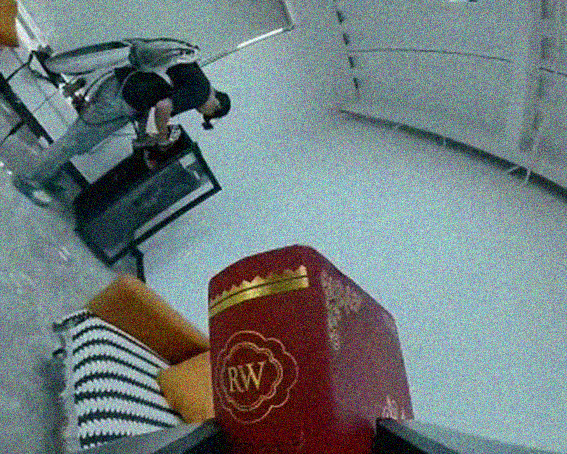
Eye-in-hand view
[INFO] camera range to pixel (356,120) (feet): 9
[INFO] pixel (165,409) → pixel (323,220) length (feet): 5
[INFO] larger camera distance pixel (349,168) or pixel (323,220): pixel (349,168)
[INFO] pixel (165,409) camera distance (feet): 2
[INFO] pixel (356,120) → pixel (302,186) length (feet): 4
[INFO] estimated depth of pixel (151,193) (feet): 6
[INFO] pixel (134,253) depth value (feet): 7
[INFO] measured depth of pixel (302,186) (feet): 7
